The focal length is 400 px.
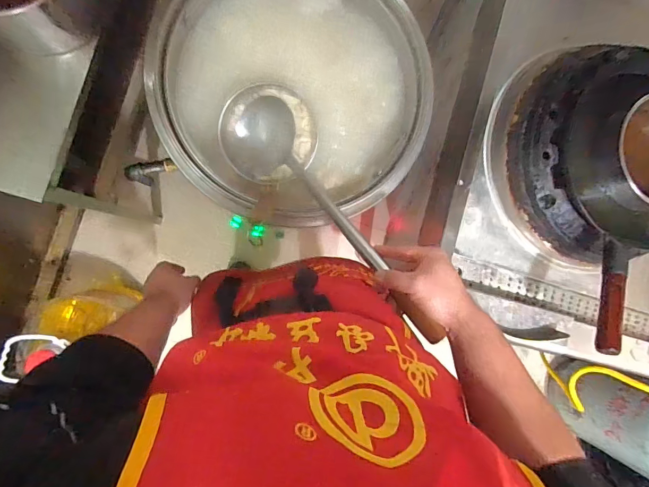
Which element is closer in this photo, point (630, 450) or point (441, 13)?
point (441, 13)

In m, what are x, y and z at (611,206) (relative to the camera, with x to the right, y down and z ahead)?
(0.529, -0.069, 0.729)

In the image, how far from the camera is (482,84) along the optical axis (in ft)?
2.53

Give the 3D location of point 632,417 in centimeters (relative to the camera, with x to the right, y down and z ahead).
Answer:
(101.4, 57.1, 130.5)

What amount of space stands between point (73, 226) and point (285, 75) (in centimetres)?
103.5

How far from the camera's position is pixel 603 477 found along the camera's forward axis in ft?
4.90

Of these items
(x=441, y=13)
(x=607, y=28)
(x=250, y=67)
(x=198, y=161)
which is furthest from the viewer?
(x=607, y=28)

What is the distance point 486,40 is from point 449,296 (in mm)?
593

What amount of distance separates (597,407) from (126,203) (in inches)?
71.07

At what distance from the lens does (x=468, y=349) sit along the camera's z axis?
0.47m

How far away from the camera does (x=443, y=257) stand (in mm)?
528

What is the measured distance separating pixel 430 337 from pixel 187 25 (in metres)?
0.64

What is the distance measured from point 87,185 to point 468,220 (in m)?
1.25

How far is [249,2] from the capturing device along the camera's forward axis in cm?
72.3

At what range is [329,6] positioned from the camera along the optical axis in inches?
30.25

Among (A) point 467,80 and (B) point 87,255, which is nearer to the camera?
(A) point 467,80

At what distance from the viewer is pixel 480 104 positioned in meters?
0.77

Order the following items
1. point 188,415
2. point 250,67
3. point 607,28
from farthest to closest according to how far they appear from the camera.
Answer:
point 607,28 → point 250,67 → point 188,415

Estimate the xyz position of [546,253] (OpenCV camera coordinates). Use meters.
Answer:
(0.456, 0.019, 0.815)

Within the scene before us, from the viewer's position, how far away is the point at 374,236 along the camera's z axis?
1561 mm

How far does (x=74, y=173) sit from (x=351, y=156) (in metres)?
1.04

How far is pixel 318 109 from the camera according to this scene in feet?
2.51

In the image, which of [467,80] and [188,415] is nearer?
[188,415]
